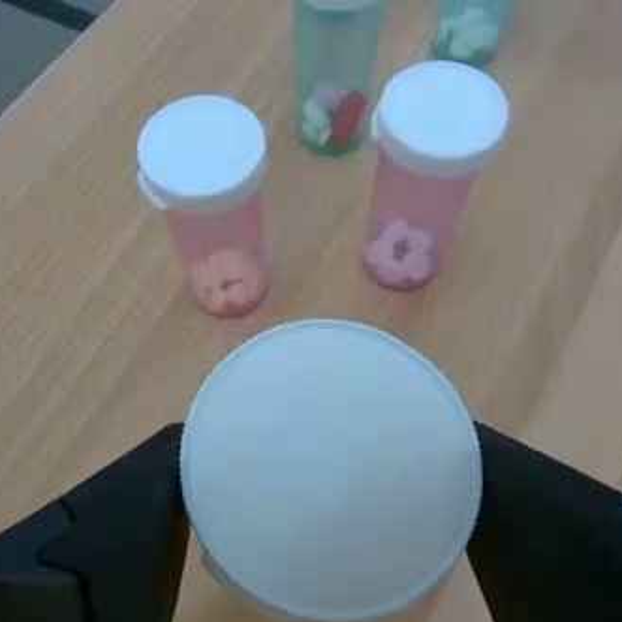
(1) Suppose a hand passes sideways just in front of the lens, blocking the white cap @ (x=335, y=468) earlier than the pink bottle @ (x=202, y=147). From which side, left or right, did it enter?
(1) right (2) left
Solution: (1) right
(2) Reading the image from its top edge downward, does the white cap @ (x=335, y=468) come after the pink bottle @ (x=202, y=147)?
(1) yes (2) no
Solution: (1) yes
(3) Suppose the pink bottle @ (x=202, y=147) gets flicked horizontally so it leaves the picture as soon as possible. Does it go left or right?
(1) right (2) left
Solution: (2) left
(4) If detections are sorted by top-left-origin y in ascending order, which comes first, the pink bottle @ (x=202, y=147) or the white cap @ (x=335, y=468)?
(1) the white cap (2) the pink bottle
Solution: (2) the pink bottle
